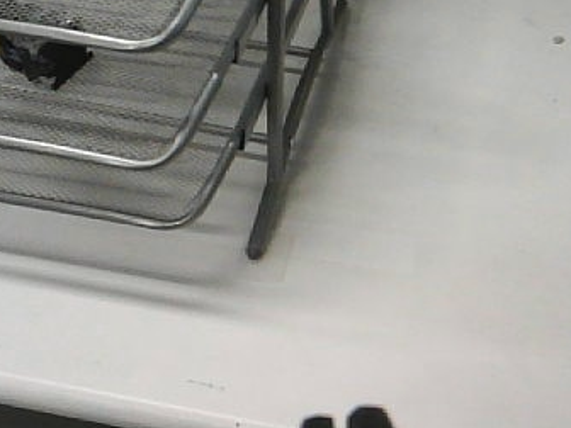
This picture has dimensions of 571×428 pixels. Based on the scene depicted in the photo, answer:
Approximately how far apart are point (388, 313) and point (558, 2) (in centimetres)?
36.3

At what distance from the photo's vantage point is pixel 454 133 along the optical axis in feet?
1.960

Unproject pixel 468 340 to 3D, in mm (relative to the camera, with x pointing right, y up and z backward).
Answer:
(105, -73, -472)

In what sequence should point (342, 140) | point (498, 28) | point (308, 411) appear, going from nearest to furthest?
point (308, 411) < point (342, 140) < point (498, 28)

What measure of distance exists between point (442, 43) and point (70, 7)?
34.0 centimetres

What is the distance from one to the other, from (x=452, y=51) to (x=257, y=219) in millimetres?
242

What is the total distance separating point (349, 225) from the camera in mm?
537

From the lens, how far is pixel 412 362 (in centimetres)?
46.3

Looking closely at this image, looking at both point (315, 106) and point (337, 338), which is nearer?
point (337, 338)

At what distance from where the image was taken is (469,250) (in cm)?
52.0

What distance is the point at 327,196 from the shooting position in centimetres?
55.6

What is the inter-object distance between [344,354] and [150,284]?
0.125 metres

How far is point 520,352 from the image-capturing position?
0.465 meters

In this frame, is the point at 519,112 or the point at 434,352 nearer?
the point at 434,352

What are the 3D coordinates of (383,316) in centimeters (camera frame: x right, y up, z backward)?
(5.7, -6.0, -48.5)

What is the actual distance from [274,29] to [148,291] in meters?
0.170

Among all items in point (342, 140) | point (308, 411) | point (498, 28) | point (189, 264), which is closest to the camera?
point (308, 411)

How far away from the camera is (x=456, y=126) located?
1.974 feet

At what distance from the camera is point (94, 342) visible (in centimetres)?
47.7

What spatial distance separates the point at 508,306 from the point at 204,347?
0.180 m

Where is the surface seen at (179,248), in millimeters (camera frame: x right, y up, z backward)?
(-66, -22, -524)

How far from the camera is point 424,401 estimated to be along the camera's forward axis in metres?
0.446

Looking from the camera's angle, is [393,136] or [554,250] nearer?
[554,250]
